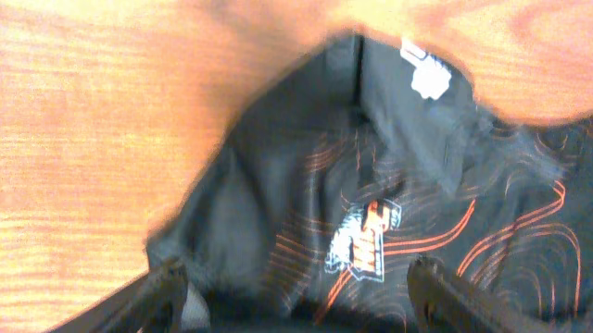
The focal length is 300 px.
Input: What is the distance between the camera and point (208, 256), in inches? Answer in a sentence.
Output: From the lens, point (208, 256) is about 9 inches away.
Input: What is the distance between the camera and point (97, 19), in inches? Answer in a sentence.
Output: From the lens, point (97, 19) is about 10 inches away.
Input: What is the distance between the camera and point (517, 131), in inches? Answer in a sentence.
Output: From the lens, point (517, 131) is about 11 inches away.
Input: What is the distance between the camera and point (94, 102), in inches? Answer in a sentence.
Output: From the lens, point (94, 102) is about 9 inches away.
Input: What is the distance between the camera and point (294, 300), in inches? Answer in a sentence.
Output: From the lens, point (294, 300) is about 9 inches away.
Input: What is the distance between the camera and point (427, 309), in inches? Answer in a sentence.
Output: From the lens, point (427, 309) is about 3 inches away.
